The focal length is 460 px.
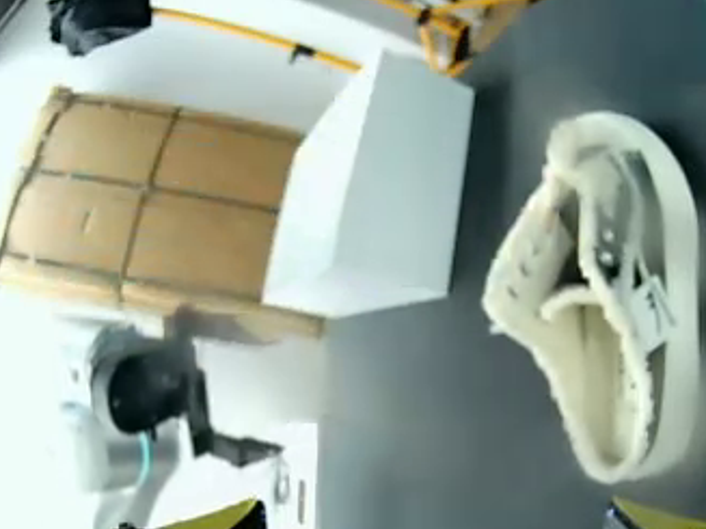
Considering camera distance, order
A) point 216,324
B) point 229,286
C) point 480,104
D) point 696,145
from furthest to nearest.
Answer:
point 229,286
point 480,104
point 216,324
point 696,145

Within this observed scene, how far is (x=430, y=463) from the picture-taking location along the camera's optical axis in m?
0.46

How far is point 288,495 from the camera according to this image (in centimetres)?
134.9

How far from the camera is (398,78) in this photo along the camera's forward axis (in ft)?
1.75

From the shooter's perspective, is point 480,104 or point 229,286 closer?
point 480,104

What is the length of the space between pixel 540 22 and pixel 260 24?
2.04m

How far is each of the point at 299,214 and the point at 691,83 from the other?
547mm

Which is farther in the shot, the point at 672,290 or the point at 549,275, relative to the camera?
the point at 549,275

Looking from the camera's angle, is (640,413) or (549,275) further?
(549,275)

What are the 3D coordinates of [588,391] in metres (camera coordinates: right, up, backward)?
(0.145, -0.076, -0.248)

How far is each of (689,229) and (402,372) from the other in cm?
39.8

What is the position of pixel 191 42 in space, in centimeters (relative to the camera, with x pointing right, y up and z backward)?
(-82.5, 110.8, -197.0)

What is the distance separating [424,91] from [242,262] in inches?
45.71

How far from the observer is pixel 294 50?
1.51 metres

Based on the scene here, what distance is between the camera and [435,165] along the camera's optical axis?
53.3cm

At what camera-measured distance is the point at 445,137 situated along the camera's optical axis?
54.7 cm

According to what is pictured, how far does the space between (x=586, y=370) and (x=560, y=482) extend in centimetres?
10.4

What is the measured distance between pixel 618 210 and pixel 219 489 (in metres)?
1.56

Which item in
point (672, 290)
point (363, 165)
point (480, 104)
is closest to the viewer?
point (672, 290)

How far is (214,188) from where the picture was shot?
1.65 m

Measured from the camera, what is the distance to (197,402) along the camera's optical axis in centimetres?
37.9

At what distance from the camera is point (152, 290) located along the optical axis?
1.47 metres

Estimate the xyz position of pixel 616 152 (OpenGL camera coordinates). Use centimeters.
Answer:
(16.5, 8.0, -25.7)
